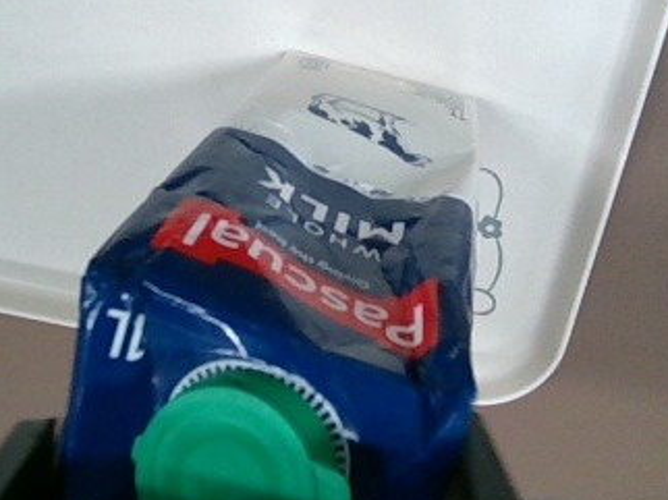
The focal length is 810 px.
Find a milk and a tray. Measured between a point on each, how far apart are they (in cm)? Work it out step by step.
Milk: pixel (310, 310), depth ≈ 13.6 cm
Tray: pixel (48, 63), depth ≈ 31.3 cm
Gap across the image ≈ 11.7 cm
Depth gap = 31.3 - 13.6 = 17.7 cm
Distance = √(gap across the image² + depth gap²) = √(11.7² + 17.7²) = 21.2 cm
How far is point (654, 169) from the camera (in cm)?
31.4
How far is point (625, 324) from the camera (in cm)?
33.3
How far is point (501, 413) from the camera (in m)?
0.347
